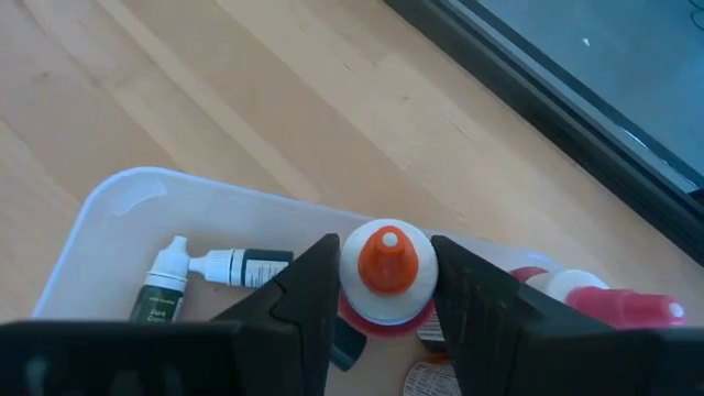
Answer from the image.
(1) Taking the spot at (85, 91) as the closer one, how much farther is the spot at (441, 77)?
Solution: 2.1 inches
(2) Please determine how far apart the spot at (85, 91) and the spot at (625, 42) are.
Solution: 74.5 inches
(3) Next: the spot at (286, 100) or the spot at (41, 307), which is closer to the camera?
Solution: The spot at (41, 307)
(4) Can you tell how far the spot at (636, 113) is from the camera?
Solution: 51.9 inches
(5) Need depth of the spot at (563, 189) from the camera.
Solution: 9.5 inches
